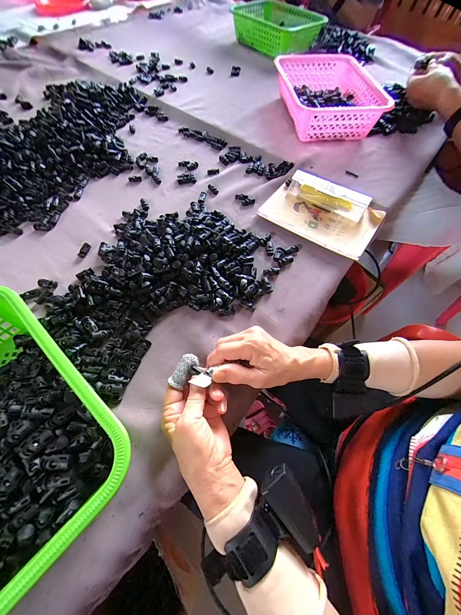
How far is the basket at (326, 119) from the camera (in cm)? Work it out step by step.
Opposite edges: (280, 97), (392, 98)
Actual size ≈ 29.2 cm
Apparent size = √((392 − 280)² + (98 − 97)²) = 112 px
Focal length ≈ 240 px
Distance from the camera = focal length × actual size / apparent size = 240 × 29.2 / 112 = 62.6 cm
